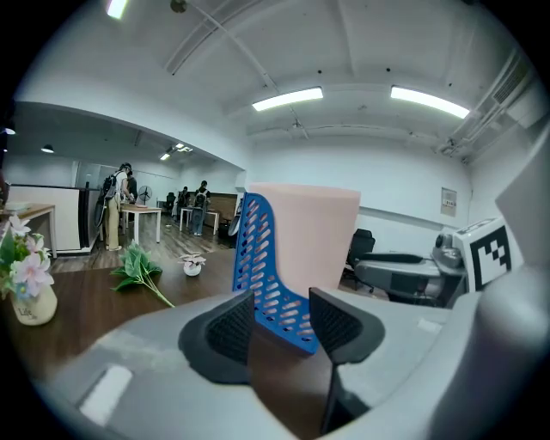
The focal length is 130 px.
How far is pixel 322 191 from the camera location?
21.1cm

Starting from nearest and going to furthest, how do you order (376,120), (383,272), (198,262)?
(383,272), (198,262), (376,120)

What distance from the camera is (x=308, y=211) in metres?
0.22

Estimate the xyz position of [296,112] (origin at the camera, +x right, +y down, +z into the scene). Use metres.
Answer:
(0.358, -2.320, 2.169)

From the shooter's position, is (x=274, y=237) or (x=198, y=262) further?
(x=198, y=262)

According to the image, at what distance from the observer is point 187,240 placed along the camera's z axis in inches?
108.06

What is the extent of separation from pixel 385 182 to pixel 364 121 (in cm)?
123.2

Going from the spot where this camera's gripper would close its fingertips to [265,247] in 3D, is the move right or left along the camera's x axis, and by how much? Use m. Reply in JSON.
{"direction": "left", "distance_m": 0.036}

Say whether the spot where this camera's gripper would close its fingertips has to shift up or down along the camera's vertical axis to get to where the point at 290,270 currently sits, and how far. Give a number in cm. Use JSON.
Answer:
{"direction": "down", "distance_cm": 3.3}

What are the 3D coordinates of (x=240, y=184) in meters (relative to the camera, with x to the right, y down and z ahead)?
(-1.102, -1.131, 3.471)

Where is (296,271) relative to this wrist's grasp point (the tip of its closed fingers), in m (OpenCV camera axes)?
(0.024, 0.034, 0.121)

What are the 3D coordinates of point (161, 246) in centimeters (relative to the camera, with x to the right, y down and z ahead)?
(-231.9, 42.8, 203.2)

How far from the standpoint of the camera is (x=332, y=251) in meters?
0.21

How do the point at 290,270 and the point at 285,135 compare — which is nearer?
the point at 290,270

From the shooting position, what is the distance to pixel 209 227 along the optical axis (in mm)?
4266

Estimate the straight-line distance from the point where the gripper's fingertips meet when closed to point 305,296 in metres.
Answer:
0.14

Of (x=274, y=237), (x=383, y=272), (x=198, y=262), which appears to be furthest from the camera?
(x=198, y=262)

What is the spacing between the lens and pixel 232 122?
2609 mm

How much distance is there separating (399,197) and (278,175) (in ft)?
8.69

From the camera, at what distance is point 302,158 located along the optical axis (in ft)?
9.19

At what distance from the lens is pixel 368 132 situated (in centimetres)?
198.2

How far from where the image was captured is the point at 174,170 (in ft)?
13.95

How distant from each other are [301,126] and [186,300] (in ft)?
10.01

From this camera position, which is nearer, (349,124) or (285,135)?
(349,124)

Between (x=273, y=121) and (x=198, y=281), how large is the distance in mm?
3506

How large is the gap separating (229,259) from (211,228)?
163.01 inches

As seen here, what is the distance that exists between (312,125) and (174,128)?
2693mm
